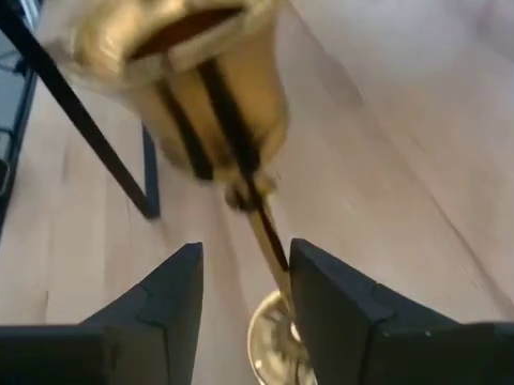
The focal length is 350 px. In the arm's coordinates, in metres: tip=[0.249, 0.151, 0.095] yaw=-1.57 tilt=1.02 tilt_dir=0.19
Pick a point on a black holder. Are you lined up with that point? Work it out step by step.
Black holder: at (94, 135)
Going straight down, the gripper lands at: (290, 336)
Error right in the image ≈ -0.090 m
Error up in the image ≈ 0.094 m
Image right, in the arm's axes = (cos(yaw), sin(yaw)) = (cos(-1.57), sin(-1.57)) = (0.001, -1.000)
Image up, in the arm's axes = (-sin(yaw), cos(yaw)) = (1.000, 0.001)
Move = error right × image right + error up × image up = -0.090 × (0.001, -1.000) + 0.094 × (1.000, 0.001) = (0.094, 0.090) m
New position = tip + move = (0.249, 0.151) + (0.094, 0.090) = (0.343, 0.241) m
Distance to move = √(0.094² + 0.090²) = 0.130 m
Lined up (within 0.02 m)? 0.130 ≥ 0.02, so no
